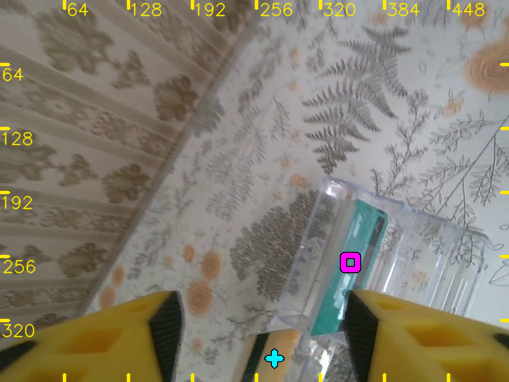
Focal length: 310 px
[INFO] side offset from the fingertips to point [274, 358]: right 0.010 m
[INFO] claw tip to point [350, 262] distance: 0.128 m
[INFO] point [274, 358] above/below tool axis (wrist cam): down 0.120 m
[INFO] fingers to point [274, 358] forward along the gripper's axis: 0.069 m
